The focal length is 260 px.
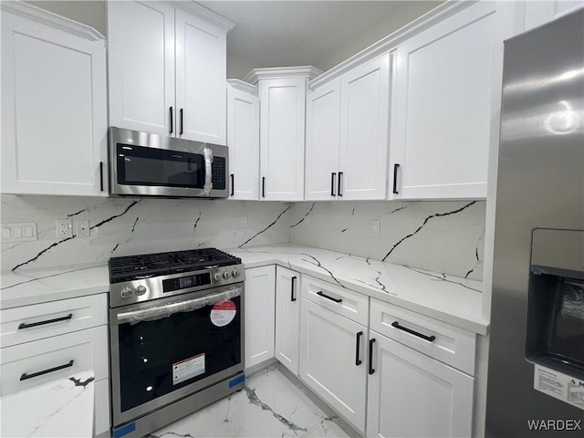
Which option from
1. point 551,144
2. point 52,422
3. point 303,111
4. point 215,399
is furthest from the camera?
point 303,111

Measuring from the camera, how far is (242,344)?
1.87 m

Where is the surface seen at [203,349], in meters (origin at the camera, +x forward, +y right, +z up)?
(1.69, -0.58, -0.85)

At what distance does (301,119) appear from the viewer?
2135mm

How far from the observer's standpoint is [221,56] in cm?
193

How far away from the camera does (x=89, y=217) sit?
1795 mm

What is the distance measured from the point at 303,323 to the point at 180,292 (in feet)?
2.74

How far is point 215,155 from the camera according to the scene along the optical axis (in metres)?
1.91

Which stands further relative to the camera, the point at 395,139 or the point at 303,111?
the point at 303,111

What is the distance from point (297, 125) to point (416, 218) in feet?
3.84

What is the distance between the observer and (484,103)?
1145 millimetres

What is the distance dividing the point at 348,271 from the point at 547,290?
0.97 metres

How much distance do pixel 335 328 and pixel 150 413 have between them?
3.89ft

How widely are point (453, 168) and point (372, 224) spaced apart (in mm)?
851

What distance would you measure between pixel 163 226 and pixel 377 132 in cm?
174

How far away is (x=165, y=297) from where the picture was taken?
151 cm

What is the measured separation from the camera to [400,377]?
1229 millimetres

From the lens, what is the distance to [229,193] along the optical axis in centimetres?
205

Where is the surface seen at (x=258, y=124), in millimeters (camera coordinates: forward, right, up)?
(2178, -279, 790)

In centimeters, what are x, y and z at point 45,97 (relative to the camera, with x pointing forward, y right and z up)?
(137, -130, 64)

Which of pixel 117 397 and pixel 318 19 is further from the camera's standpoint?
pixel 318 19

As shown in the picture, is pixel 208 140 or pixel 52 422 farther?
pixel 208 140

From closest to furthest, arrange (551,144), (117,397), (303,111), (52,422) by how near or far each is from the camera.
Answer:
(52,422) → (551,144) → (117,397) → (303,111)
